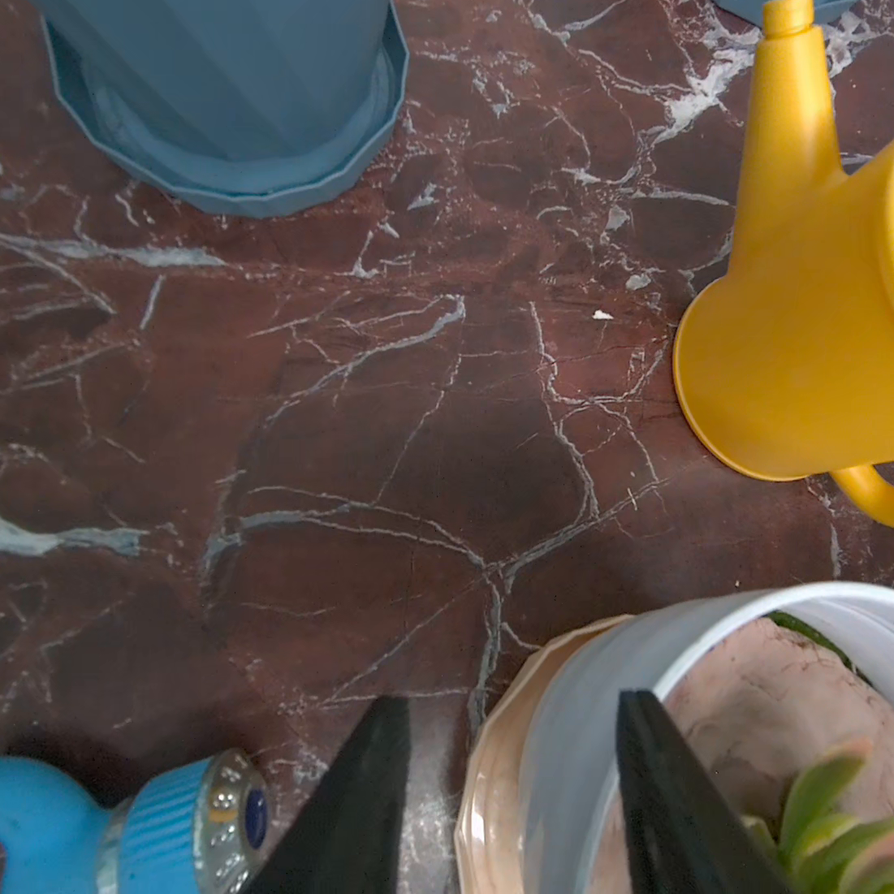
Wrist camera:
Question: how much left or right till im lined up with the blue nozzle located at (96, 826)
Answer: left by 4.7 in

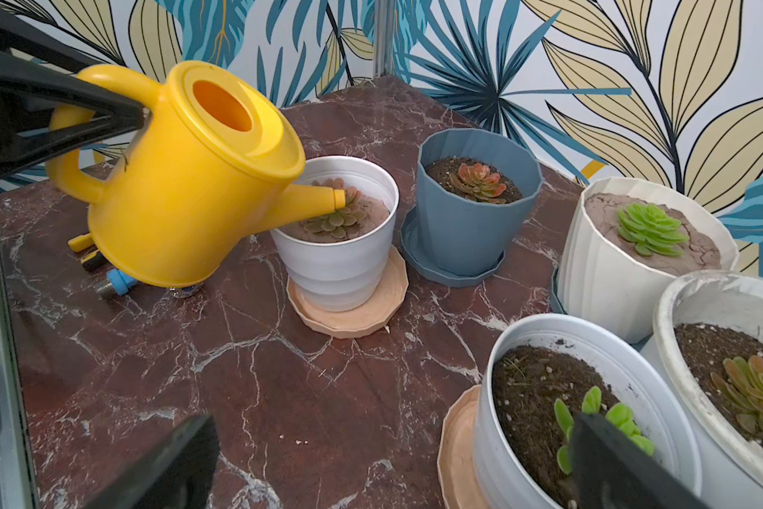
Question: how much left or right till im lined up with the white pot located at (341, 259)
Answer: left by 1.9 in

